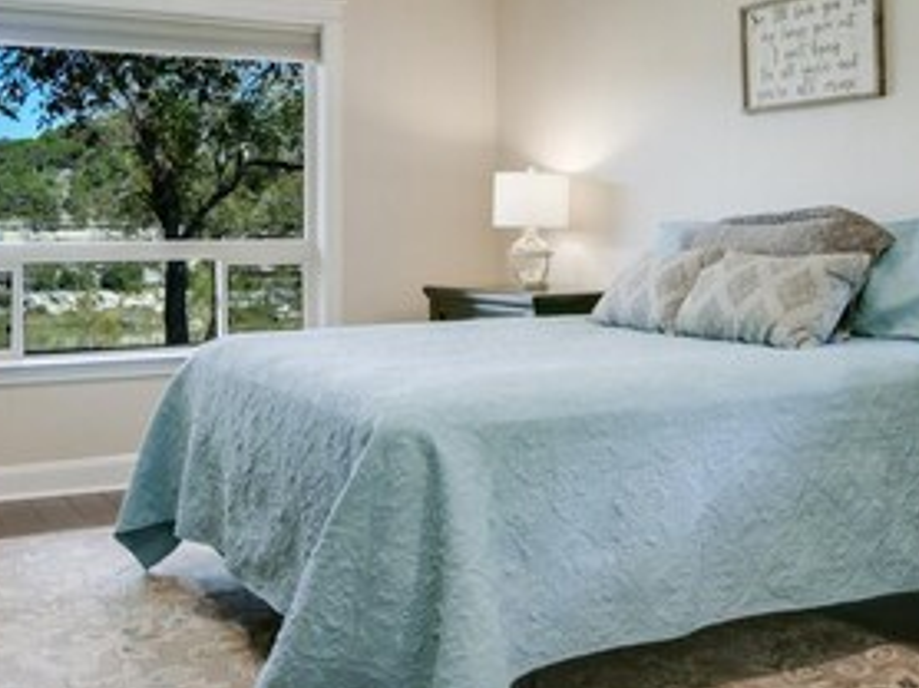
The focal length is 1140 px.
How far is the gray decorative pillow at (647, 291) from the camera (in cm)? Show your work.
Edge pixels: (592, 314), (719, 256)
Physical size ~ 44.5 cm
Size in pixels = sqrt((719 - 592)**2 + (314 - 256)**2) = 140 px
Depth = focal length * physical size / size in pixels = 1140 * 44.5 / 140 = 362.4 cm
